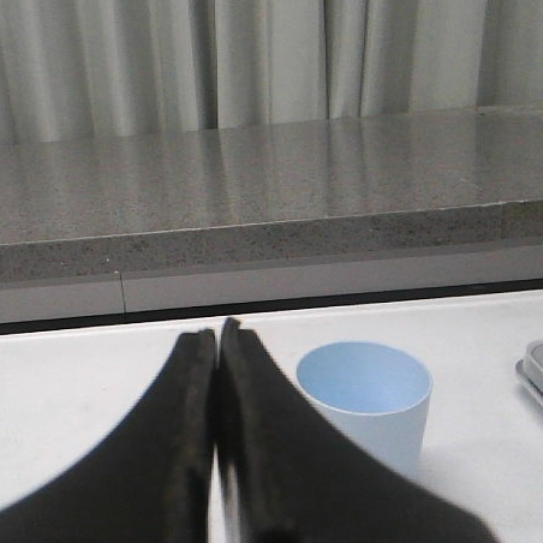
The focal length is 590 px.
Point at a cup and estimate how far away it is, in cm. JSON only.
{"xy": [369, 394], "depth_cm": 37.2}
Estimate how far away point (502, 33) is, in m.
1.161
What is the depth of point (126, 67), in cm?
110.4
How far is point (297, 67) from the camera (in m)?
1.132
